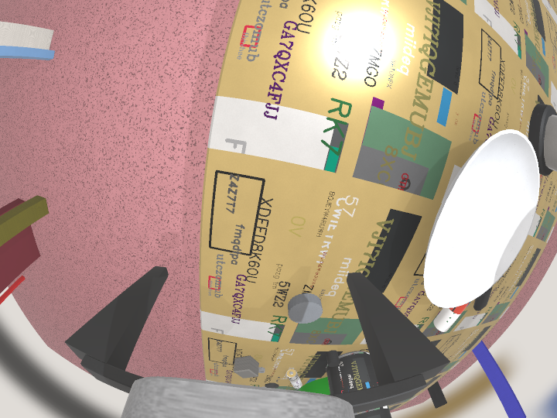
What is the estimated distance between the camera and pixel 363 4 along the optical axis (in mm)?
96

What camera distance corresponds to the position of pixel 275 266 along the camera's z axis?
0.173 m

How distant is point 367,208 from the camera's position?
0.508 ft

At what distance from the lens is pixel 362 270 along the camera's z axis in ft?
0.582

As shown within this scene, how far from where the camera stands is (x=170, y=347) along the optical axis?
1503mm

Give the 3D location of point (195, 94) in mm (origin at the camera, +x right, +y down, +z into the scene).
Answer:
(-352, -486, 800)

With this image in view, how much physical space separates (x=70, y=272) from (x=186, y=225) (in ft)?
4.485

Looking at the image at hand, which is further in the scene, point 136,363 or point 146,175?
point 136,363

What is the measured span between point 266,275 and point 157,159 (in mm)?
958

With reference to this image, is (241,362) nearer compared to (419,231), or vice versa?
(419,231)

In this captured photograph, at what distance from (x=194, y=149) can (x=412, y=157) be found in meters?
0.915

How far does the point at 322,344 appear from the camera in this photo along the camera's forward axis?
0.222 metres

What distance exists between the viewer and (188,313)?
130.0 centimetres

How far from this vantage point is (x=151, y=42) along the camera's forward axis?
2.241ft

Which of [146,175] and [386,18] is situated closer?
[386,18]

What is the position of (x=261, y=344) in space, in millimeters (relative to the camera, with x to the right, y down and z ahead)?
(-19, 155, 219)

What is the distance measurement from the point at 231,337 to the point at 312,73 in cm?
25.6
